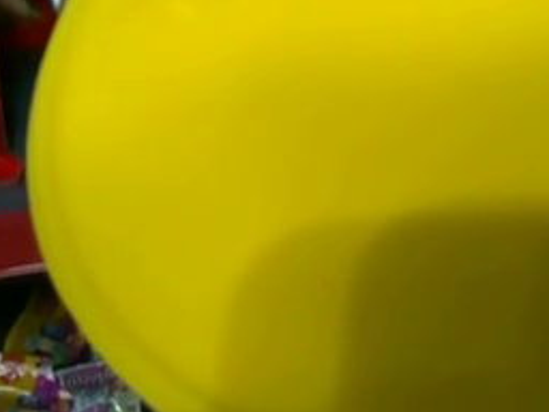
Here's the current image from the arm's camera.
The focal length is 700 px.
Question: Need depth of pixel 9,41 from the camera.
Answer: 0.560 m

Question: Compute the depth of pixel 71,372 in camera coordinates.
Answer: 0.815 m

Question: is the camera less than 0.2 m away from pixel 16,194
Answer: no

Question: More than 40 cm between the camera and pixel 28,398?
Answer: yes

